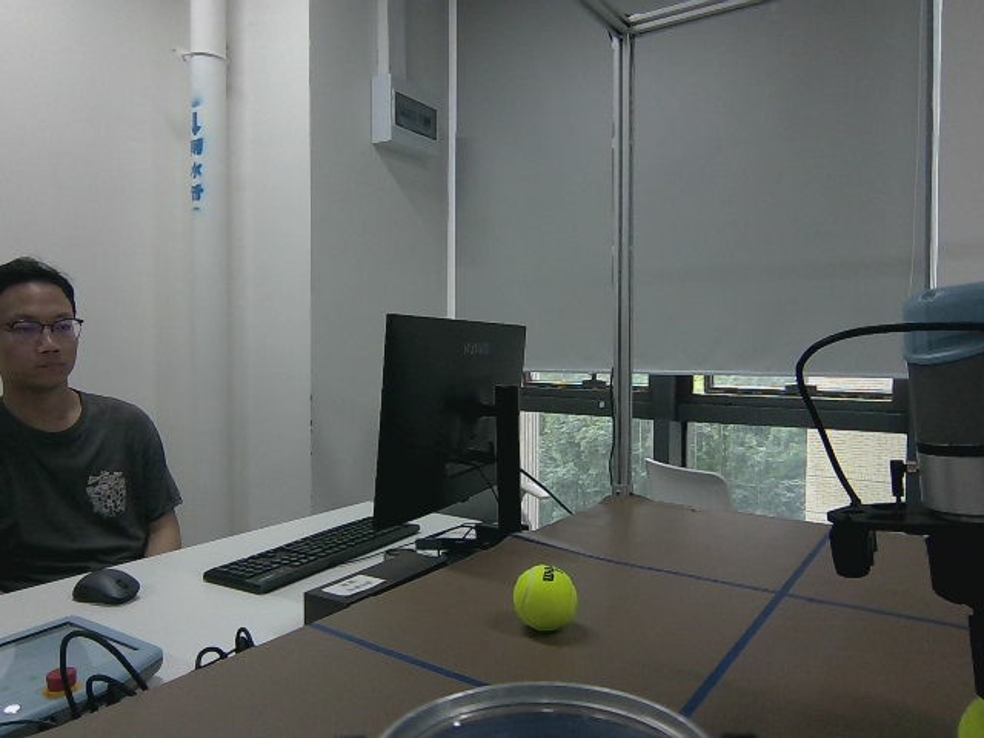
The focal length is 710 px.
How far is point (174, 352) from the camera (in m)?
2.497
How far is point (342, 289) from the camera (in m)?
2.485
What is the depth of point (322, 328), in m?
2.416
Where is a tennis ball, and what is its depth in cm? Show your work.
Pixel: (545, 595)
Edge pixels: (545, 565), (545, 631)
Size in the image = 631 - 565 = 66 px
Real size: about 6.6 cm
Depth = focal length * real size / size in the image = 710 * 6.6 / 66 = 71.0 cm
